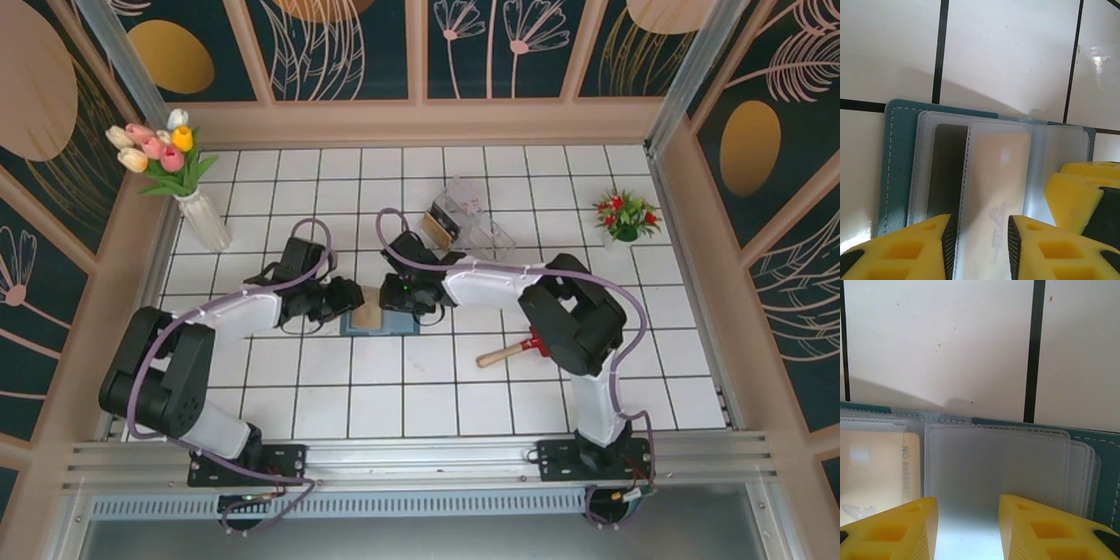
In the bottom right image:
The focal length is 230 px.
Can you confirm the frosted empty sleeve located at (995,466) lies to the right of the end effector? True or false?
true

